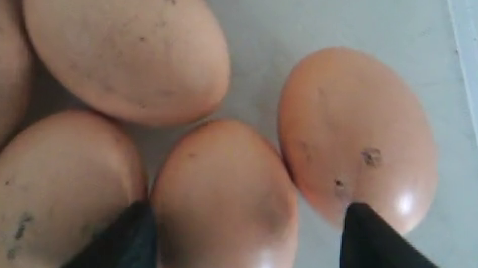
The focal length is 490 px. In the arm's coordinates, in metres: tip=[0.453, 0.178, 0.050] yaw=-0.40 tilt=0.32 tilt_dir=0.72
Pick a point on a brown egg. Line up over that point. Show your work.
Brown egg: at (227, 222)
Where the gripper would land: (249, 230)
Offset right in the image ≈ -0.006 m
Offset up in the image ≈ 0.002 m
Image right, in the arm's axes = (cos(yaw), sin(yaw)) = (cos(-0.40), sin(-0.40)) = (0.921, -0.389)
Image up, in the arm's axes = (-sin(yaw), cos(yaw)) = (0.389, 0.921)
Move = offset right * image right + offset up * image up = -0.006 * (0.921, -0.389) + 0.002 * (0.389, 0.921) = (-0.005, 0.004) m
Target = tip + move = (0.453, 0.178) + (-0.005, 0.004) = (0.448, 0.182) m
Distance to move = sqrt((-0.005)^2 + 0.004^2) = 0.006 m
Lined up to begin with (within 0.02 m)? 0.006 < 0.02, so yes
